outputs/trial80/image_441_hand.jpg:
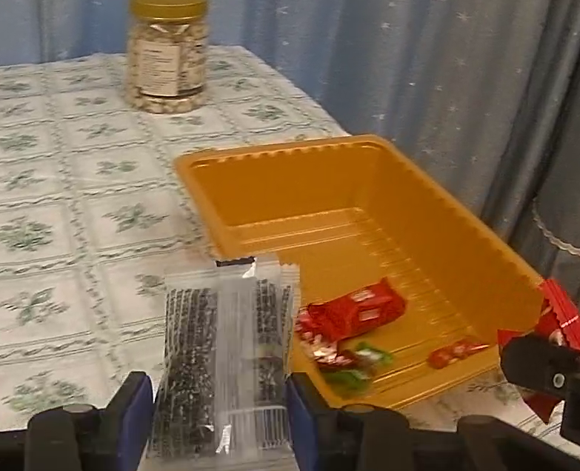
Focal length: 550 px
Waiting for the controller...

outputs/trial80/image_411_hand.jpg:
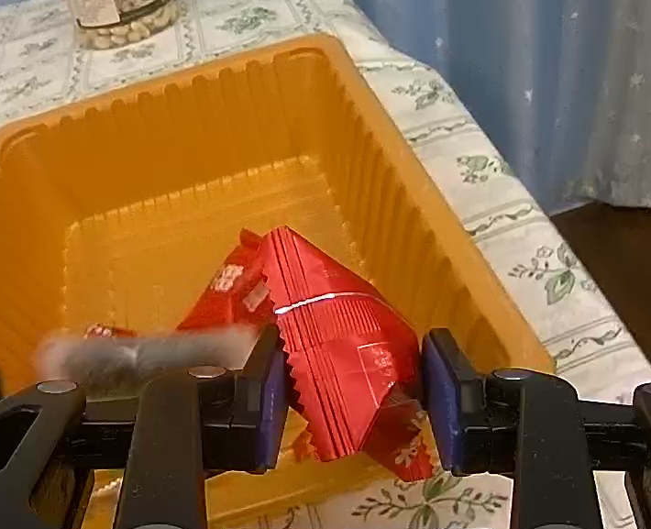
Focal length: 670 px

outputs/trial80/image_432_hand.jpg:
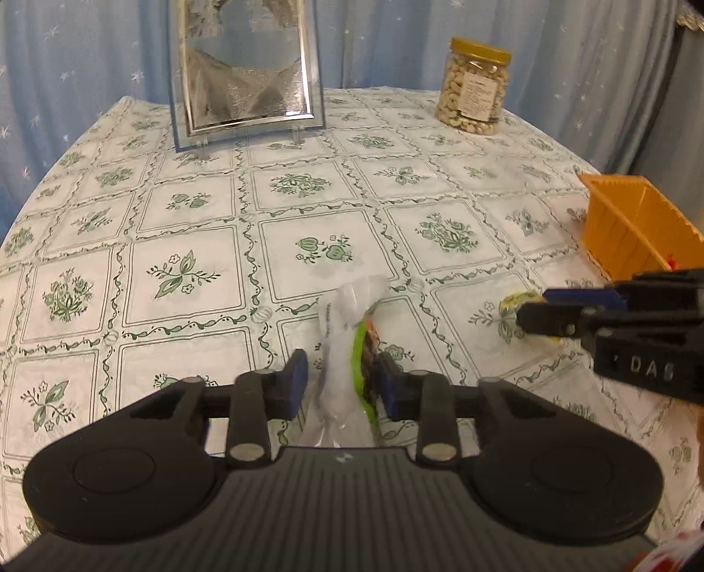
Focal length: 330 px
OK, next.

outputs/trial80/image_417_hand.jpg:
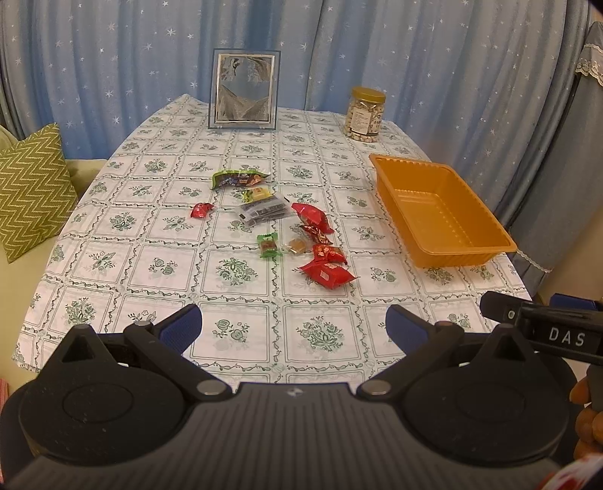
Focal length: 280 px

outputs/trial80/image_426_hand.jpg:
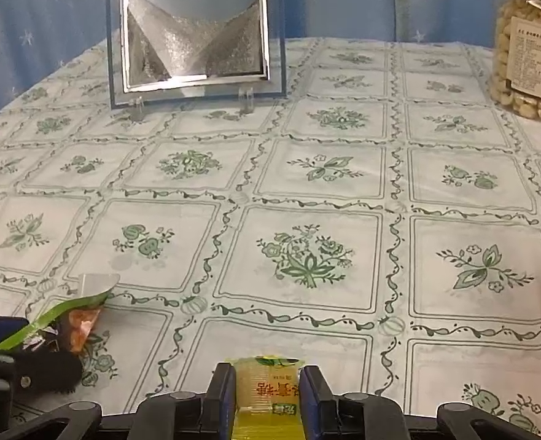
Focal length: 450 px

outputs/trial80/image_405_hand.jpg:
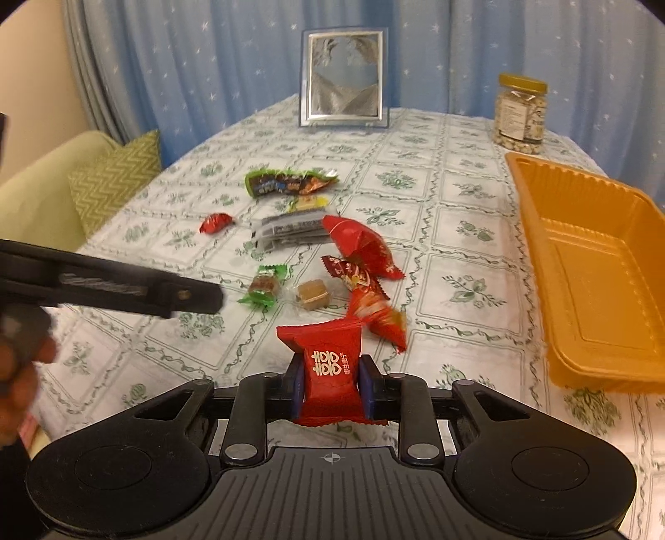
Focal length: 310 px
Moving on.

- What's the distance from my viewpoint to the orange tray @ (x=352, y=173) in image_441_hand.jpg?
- 52.7 cm
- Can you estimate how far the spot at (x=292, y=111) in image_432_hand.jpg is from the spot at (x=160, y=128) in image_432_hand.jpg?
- 20.1 cm
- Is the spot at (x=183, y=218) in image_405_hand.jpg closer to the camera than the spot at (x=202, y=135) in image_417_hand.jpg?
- yes
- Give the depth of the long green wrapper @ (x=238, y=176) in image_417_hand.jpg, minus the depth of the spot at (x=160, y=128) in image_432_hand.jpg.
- 11.2 cm
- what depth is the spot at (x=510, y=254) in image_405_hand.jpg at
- 25.8 cm
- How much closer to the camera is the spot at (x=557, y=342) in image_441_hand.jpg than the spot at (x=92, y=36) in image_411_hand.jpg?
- 37.4 cm
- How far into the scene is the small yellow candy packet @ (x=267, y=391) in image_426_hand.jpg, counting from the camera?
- 12.2 cm
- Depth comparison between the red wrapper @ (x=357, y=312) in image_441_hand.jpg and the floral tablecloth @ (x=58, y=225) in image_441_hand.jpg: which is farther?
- the floral tablecloth
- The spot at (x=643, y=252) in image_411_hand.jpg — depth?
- 130.3 cm
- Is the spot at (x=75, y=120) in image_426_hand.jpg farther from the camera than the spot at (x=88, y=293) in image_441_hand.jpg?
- yes
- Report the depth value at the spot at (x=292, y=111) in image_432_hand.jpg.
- 33.5 cm
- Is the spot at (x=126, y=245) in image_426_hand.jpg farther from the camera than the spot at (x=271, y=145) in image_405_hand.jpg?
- no
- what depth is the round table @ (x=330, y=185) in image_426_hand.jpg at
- 30.2 cm
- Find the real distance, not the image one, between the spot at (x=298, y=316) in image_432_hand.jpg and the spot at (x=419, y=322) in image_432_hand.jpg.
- 7.3 cm
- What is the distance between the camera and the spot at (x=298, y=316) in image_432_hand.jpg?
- 19.2 cm
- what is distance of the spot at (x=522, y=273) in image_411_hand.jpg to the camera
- 31.6 cm
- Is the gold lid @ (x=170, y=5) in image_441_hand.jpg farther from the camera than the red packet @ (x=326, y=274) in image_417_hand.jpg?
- yes
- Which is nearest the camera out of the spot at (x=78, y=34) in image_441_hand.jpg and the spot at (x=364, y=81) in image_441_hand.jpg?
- the spot at (x=78, y=34) in image_441_hand.jpg
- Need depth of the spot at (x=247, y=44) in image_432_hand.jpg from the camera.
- 28.3 cm
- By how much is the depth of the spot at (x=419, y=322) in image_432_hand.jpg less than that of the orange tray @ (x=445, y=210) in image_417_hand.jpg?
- 34.1 cm
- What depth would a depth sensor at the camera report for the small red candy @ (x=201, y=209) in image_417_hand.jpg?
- 42.1 cm
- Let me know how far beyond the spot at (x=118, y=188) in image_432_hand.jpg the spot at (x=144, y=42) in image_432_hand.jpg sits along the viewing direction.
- 11.6 cm
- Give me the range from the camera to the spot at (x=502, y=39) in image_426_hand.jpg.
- 36.6 cm
